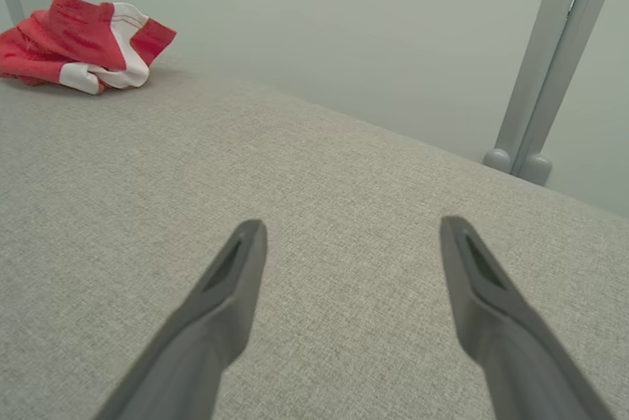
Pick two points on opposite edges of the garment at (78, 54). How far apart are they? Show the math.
Physical size: about 7.9 cm
Endpoints: (73, 88), (88, 3)
Size in the image = sqrt((88 - 73)^2 + (88 - 3)^2) = 86 px
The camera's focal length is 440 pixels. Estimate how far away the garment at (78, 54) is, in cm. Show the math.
Distance = focal length * physical size / size in the image = 440 * 7.9 / 86 = 40.4 cm
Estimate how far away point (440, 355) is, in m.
0.213
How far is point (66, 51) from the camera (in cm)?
39.0
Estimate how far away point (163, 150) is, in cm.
34.6
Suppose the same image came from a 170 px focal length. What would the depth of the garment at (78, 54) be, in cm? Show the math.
Distance = focal length * physical size / size in the image = 170 * 7.9 / 86 = 15.6 cm
